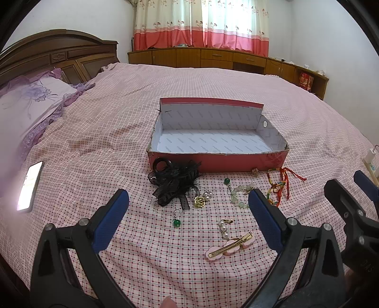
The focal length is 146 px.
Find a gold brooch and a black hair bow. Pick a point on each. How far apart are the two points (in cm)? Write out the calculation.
Gold brooch: pixel (200, 201), depth ~ 20.8 cm
Black hair bow: pixel (174, 182), depth ~ 20.3 cm
Difference in the image plane ~ 4.9 cm
Depth difference = 20.8 - 20.3 = 0.5 cm
Straight-line distance = sqrt(difference in the image plane**2 + depth difference**2) = sqrt(4.9**2 + 0.5**2) = 4.9 cm
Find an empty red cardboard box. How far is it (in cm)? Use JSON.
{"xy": [213, 162], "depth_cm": 24.1}
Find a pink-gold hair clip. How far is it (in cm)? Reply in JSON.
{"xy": [230, 246], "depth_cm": 14.1}
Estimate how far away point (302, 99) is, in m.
0.689
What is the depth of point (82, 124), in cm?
38.6
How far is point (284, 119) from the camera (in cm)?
43.2
